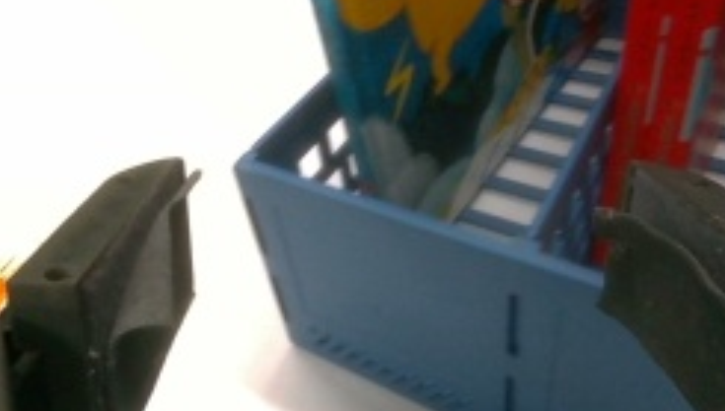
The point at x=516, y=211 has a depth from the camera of 28 cm.
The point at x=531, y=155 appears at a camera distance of 30 cm.
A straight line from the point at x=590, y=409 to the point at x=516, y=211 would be 12 cm long.
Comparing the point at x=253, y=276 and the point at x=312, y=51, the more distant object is the point at x=312, y=51.
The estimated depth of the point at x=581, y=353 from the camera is 16 cm.
